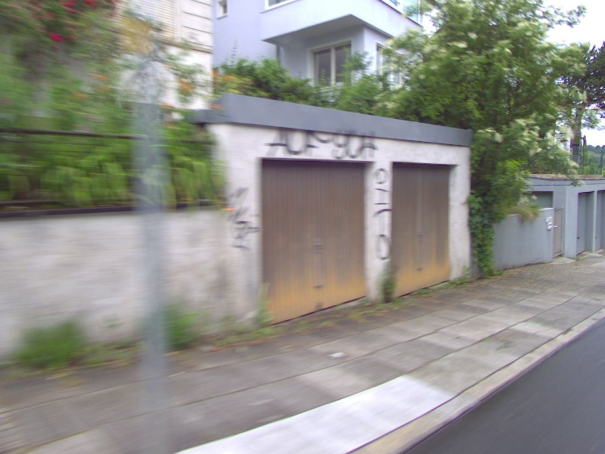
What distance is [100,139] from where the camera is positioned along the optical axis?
409cm

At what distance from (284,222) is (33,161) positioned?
2.88 meters

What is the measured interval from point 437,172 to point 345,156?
2854 millimetres

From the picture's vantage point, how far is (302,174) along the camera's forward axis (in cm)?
587

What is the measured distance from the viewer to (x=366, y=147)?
259 inches

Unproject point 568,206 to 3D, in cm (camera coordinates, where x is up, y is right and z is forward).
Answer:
(63, 821, 1469)

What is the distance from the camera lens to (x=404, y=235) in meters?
7.74

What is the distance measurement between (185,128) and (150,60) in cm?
265

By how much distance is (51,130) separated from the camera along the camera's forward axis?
12.2 feet

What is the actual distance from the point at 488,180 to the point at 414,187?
8.40 ft

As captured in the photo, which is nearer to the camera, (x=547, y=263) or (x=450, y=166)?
(x=450, y=166)

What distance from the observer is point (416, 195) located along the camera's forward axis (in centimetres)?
797

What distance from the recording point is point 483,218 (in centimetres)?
928

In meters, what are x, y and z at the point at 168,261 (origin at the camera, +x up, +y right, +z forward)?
(-0.33, -1.32, 4.39)

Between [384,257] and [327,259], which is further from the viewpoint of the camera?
[384,257]

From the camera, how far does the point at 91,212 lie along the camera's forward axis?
12.7 feet

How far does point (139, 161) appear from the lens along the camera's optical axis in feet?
14.4

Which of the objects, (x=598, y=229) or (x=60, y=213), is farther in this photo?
(x=598, y=229)

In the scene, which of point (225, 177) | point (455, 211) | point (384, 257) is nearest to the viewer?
point (225, 177)

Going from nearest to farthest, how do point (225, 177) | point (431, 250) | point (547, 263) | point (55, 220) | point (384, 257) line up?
point (55, 220) → point (225, 177) → point (384, 257) → point (431, 250) → point (547, 263)

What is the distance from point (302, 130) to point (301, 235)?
1.29 metres

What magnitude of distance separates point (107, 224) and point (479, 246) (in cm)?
770

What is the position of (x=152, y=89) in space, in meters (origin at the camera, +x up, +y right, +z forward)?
(0.62, -0.71, 2.08)
